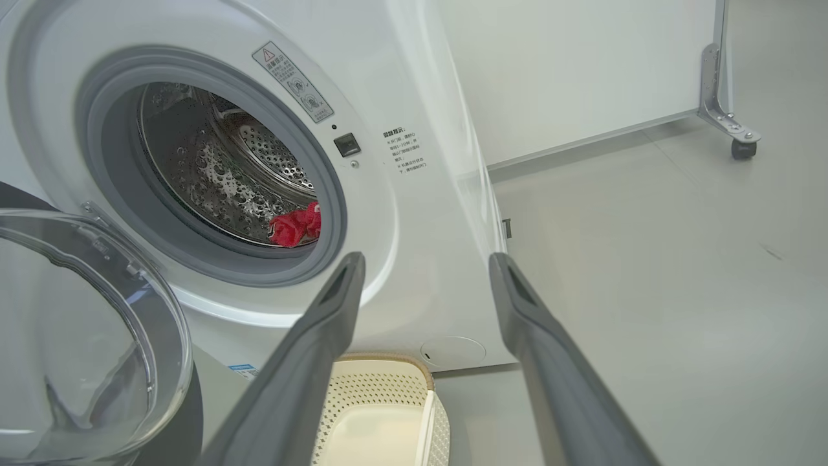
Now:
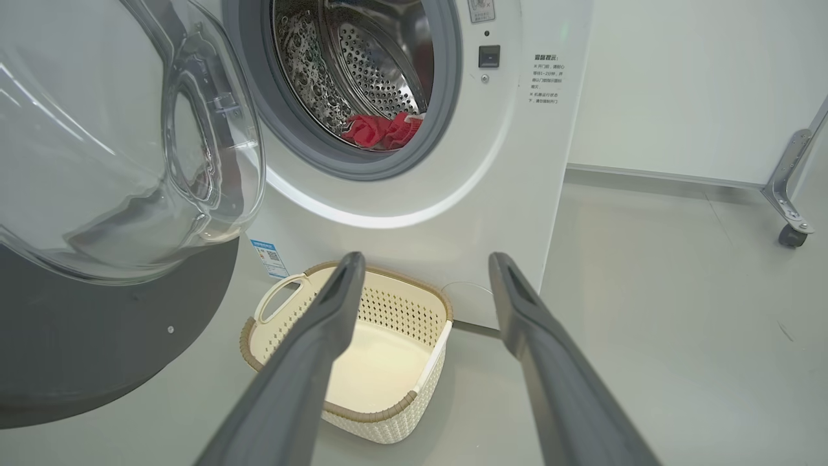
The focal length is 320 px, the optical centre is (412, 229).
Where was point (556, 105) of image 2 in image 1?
[427, 167]
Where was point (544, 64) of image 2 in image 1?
[395, 138]
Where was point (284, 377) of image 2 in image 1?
on the gripper
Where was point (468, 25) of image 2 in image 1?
[314, 126]
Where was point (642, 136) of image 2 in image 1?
[563, 110]
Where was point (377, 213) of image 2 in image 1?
hidden
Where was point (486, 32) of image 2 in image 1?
[333, 126]
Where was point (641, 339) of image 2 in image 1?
[634, 316]
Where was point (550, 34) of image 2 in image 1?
[386, 112]
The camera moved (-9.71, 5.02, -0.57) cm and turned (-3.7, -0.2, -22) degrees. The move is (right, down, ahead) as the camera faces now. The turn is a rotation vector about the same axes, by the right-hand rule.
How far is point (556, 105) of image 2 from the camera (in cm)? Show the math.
Match in image 1: (427, 167)
Lens distortion: small
Without the rotation = (427, 167) rotated by (3.7, 0.2, 22) degrees = (455, 156)
Parallax in x = 455 - 556 = -101 px
Pixels from centre = 455 - 412 = 43 px
Depth = (focal length · move right - pixels from centre · move ahead) / parallax = (320 · (-9.71) - 43 · (-0.57)) / (-101) = (-3107.2 - (-24.51)) / (-101) = -3082.69 / (-101) = 30.5 cm
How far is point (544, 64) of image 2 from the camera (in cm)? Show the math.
Match in image 1: (395, 138)
Lens distortion: small
Without the rotation = (395, 138) rotated by (3.7, 0.2, 22) degrees = (436, 116)
Parallax in x = 436 - 544 = -108 px
Pixels from centre = 436 - 412 = 24 px
Depth = (focal length · move right - pixels from centre · move ahead) / parallax = (320 · (-9.71) - 24 · (-0.57)) / (-108) = (-3107.2 - (-13.68)) / (-108) = -3093.52 / (-108) = 28.6 cm
